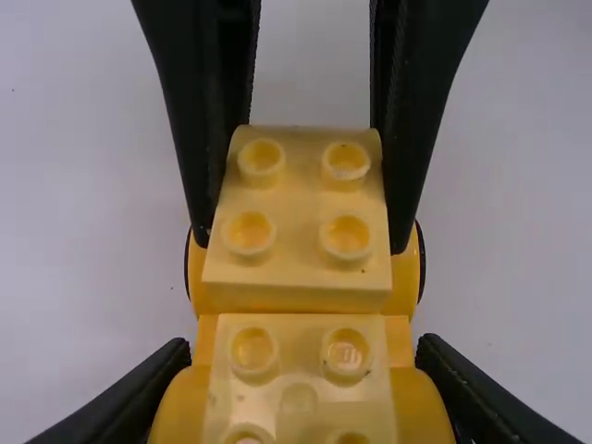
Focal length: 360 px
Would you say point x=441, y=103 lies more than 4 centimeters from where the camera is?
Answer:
yes
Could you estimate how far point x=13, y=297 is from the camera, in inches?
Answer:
around 4 inches
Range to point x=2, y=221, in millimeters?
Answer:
around 129 millimeters
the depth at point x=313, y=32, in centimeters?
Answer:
around 19 centimeters
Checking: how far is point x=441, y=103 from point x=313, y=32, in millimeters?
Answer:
around 159 millimeters
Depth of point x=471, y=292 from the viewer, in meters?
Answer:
around 0.11 meters
